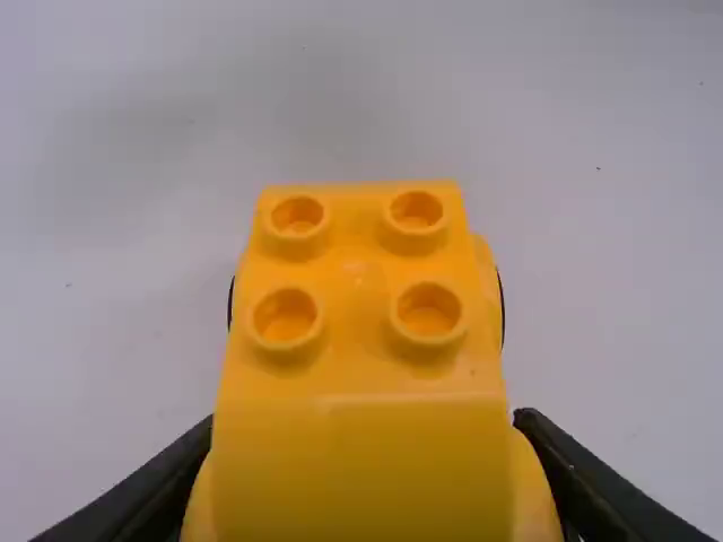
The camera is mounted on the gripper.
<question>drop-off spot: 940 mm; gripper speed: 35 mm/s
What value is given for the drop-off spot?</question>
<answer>940 mm</answer>
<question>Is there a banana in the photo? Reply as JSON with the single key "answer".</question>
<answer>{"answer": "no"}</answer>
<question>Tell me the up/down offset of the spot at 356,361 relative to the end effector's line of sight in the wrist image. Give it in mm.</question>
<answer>up 40 mm</answer>
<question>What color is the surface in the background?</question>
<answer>The background surface is a pale greyish white.</answer>
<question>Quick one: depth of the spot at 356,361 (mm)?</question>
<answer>around 53 mm</answer>
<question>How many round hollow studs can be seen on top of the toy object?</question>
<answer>There are four round hollow studs.</answer>
